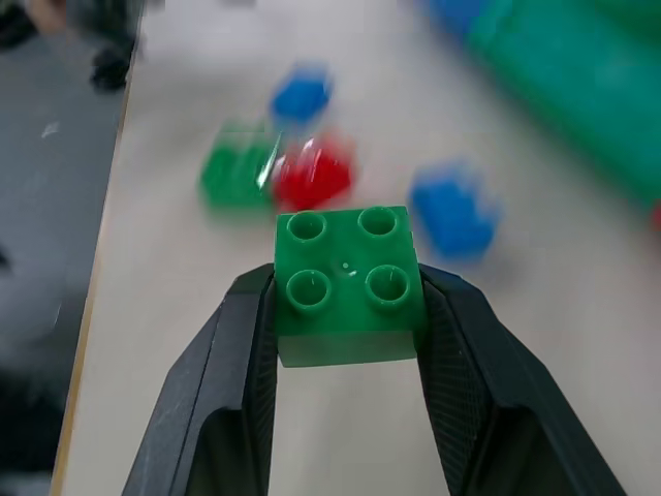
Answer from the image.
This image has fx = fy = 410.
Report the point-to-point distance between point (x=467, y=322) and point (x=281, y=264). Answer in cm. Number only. 4.1
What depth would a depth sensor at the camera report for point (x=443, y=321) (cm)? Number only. 7.3
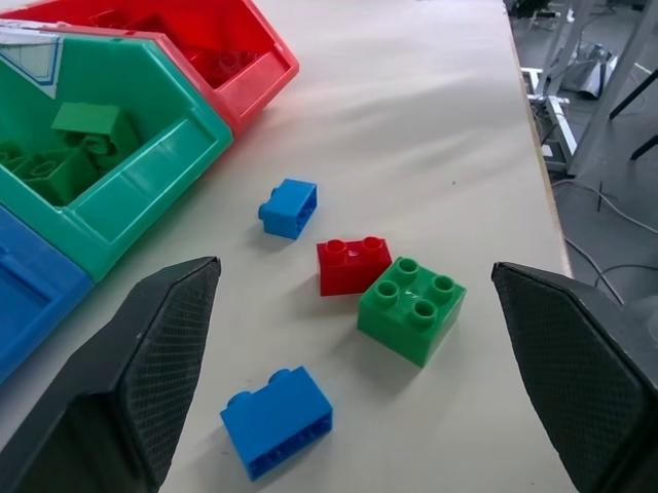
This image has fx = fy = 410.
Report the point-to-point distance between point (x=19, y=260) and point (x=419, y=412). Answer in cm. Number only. 16.1
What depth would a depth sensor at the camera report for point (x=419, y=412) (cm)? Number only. 15.2
